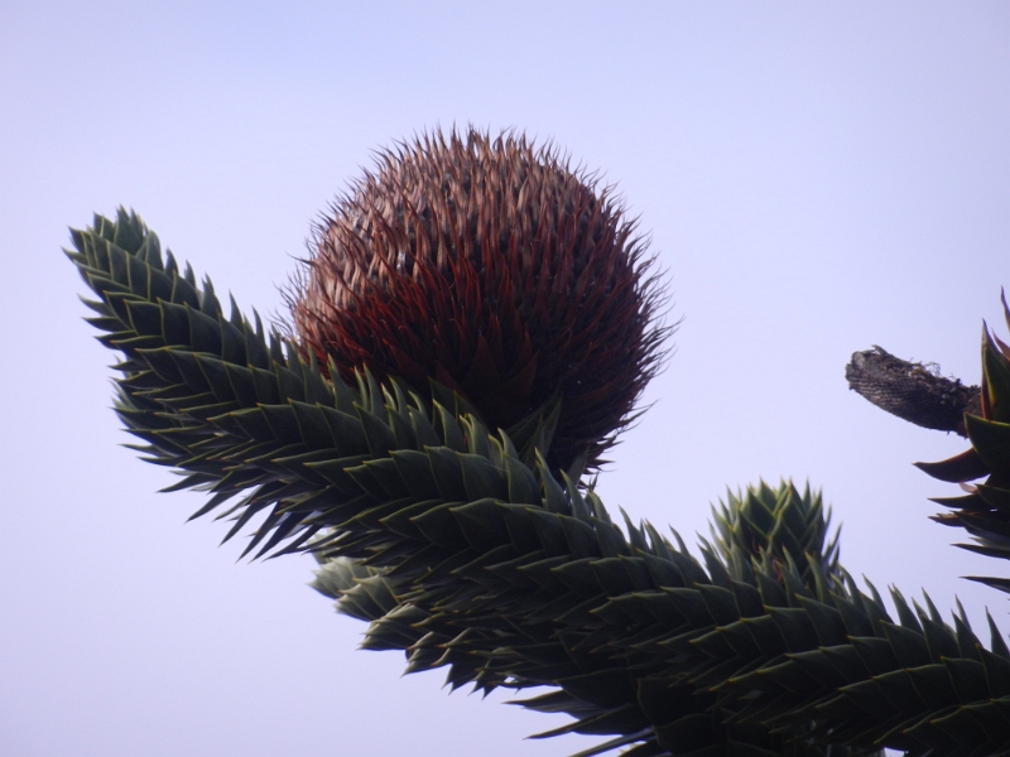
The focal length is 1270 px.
What is the length of the brown cone at 489,288 at its widest or tallest, whichever is longer?
From one end to the other, the brown cone at 489,288 is roughly 15.3 cm.
will need to grip the dry grey stub at 912,390, how wide is it
The physical width of the dry grey stub at 912,390 comes out to 2.3 cm.
Kindly provide the distance between the brown cone at 489,288 and the dry grey stub at 912,390.
Between the brown cone at 489,288 and the dry grey stub at 912,390, the distance is 17.7 cm.
